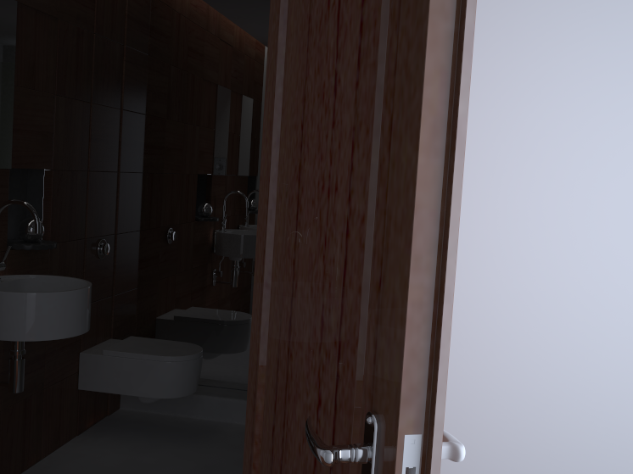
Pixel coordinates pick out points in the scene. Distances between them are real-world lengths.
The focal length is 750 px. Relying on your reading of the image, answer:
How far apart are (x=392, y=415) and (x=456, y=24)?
0.32 metres

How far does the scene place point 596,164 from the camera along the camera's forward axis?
1201 mm

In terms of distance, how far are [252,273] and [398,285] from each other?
3.45 meters

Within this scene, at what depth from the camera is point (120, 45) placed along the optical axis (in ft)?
12.2

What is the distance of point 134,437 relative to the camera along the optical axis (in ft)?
12.0

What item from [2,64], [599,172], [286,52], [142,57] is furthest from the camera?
[142,57]

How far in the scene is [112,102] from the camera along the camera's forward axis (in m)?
3.69

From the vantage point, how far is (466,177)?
1239 millimetres

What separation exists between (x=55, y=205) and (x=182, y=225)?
937mm

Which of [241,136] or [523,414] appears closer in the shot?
[523,414]

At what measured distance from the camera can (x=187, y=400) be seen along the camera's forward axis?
3991 mm

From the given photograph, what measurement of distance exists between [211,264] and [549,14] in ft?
10.1

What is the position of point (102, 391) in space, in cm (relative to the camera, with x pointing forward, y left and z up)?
(356, 101, -73)

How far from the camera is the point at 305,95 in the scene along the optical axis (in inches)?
38.6

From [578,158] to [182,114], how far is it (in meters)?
3.11

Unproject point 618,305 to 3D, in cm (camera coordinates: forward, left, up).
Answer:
(121, -49, -11)

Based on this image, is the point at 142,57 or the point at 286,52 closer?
the point at 286,52

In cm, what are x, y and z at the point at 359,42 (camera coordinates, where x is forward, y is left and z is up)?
(77, -4, 20)

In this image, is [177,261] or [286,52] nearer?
[286,52]

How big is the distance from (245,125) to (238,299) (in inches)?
36.8

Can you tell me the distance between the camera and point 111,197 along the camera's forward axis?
3.77m

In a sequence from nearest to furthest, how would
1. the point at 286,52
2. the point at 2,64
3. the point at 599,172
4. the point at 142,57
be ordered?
1. the point at 286,52
2. the point at 599,172
3. the point at 2,64
4. the point at 142,57

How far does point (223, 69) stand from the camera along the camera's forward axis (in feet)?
13.1
